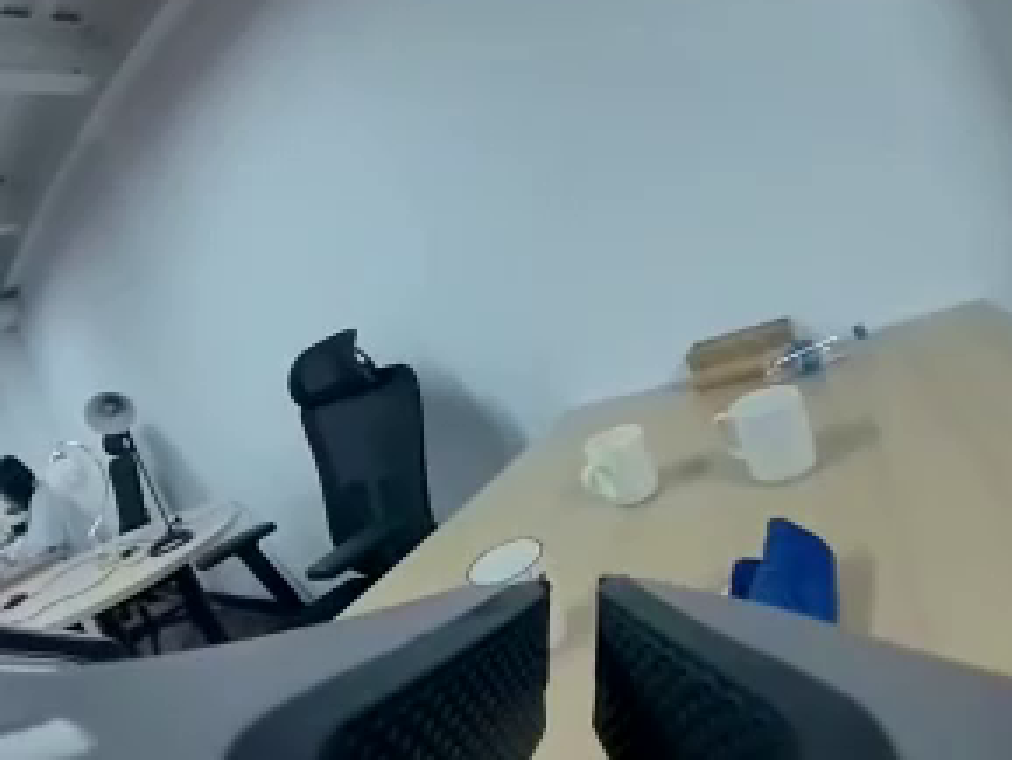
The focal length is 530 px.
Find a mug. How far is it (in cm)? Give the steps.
Location: (765, 429)
Edge pixels: (728, 449), (811, 421)
Size in the image = sqrt((811 - 728)^2 + (449 - 421)^2) = 88 px
Physical size: about 10.5 cm
Depth = focal length * physical size / size in the image = 530 * 10.5 / 88 = 63.2 cm
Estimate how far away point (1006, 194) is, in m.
0.876
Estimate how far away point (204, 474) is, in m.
2.174
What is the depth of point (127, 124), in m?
1.895
